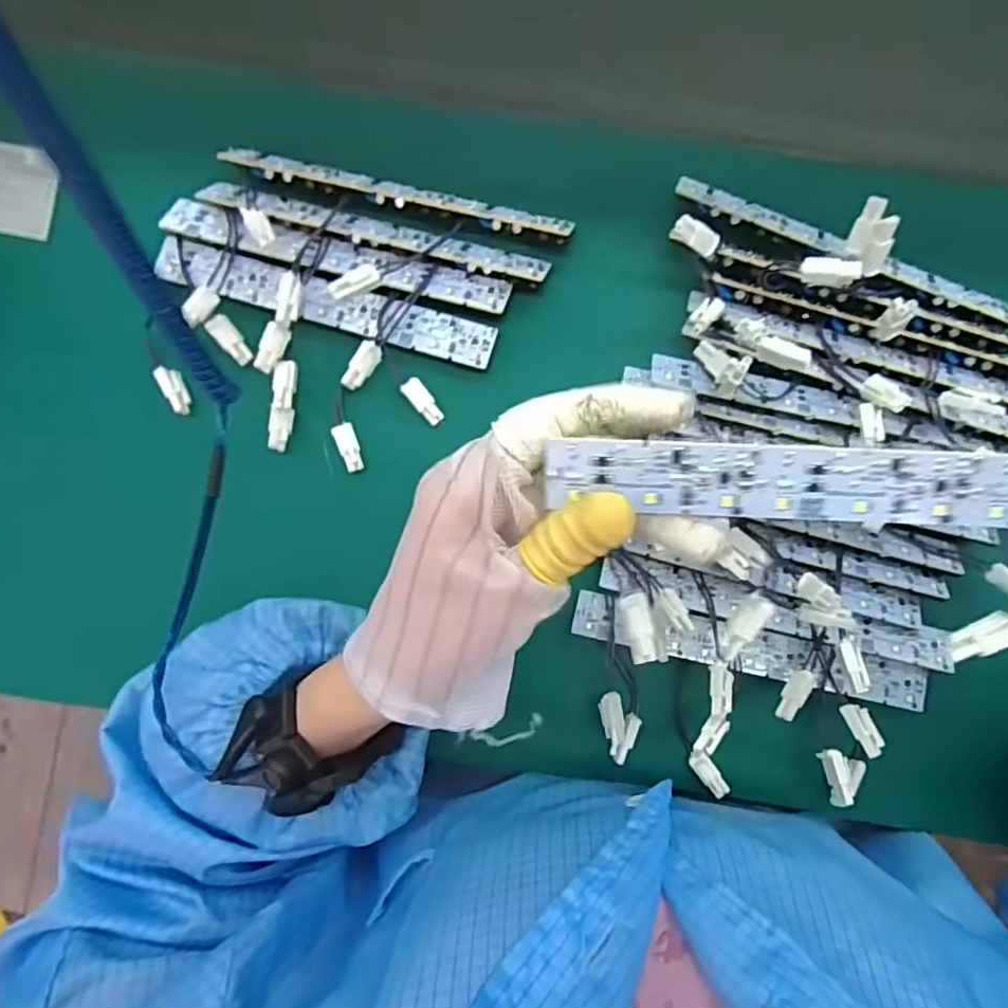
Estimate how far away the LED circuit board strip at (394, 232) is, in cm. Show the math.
Edges: (201, 189), (547, 274)
Actual size ≈ 19.4 cm
Size in the image = √((547 − 201)² + (274 − 189)²) = 356 px
Focal length ≈ 640 px
Distance = focal length × actual size / size in the image = 640 × 19.4 / 356 = 34.9 cm
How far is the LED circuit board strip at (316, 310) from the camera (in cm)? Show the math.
Edges: (158, 255), (493, 351)
Actual size ≈ 19.2 cm
Size in the image = √((493 − 158)² + (351 − 255)²) = 348 px
Distance = focal length × actual size / size in the image = 640 × 19.2 / 348 = 35.3 cm
